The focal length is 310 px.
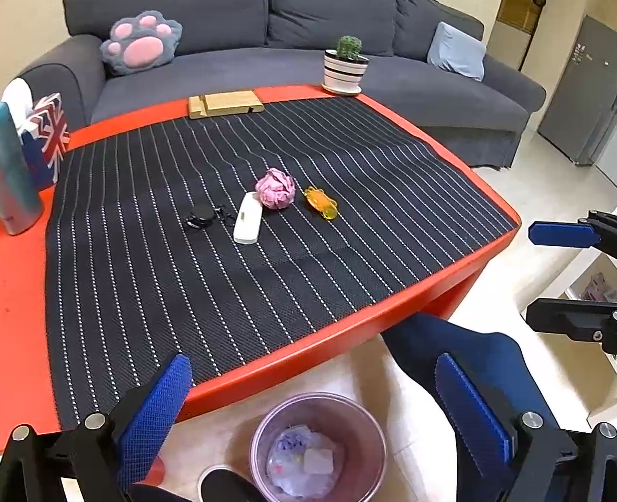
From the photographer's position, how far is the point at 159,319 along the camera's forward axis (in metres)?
0.221

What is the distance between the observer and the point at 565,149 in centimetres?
232.2

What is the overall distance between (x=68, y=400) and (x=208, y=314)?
5.47 inches

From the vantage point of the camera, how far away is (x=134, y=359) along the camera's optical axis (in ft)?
0.638

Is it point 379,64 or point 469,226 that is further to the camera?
point 379,64

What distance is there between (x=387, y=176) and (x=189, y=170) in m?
0.257

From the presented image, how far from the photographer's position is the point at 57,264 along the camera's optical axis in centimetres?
23.6

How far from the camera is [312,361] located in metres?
0.241

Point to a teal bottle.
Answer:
(4, 167)

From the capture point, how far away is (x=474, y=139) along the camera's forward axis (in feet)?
4.252

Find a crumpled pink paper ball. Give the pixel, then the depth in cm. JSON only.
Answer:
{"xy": [276, 187], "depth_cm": 30.2}

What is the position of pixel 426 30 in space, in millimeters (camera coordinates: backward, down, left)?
(-1204, -1146, -597)

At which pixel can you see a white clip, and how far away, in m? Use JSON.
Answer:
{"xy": [247, 217], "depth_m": 0.295}

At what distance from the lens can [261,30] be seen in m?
1.026

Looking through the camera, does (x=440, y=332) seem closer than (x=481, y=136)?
Yes

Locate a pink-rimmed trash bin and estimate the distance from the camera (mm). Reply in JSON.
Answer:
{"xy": [318, 454], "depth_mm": 517}

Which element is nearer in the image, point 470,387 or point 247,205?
point 470,387

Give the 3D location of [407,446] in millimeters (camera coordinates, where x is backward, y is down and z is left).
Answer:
(-576, 442, -227)

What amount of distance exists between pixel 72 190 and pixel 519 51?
3.940 m

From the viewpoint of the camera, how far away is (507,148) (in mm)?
1460

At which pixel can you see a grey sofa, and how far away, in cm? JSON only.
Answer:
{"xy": [259, 27], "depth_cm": 101.1}

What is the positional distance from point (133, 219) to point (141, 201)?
0.085ft

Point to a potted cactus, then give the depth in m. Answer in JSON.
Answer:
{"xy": [345, 65], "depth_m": 0.547}
